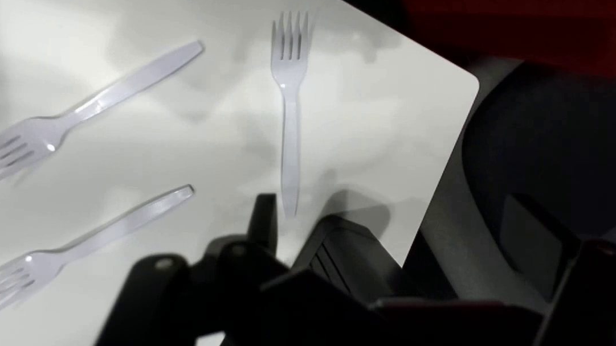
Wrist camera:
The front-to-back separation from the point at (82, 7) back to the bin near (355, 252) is 1.8 in.
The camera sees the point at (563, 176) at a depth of 24.8 in.
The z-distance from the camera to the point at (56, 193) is 11.3 in.
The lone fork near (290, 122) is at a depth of 12.4 in.
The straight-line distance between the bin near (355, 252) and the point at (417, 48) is 6.4 in.
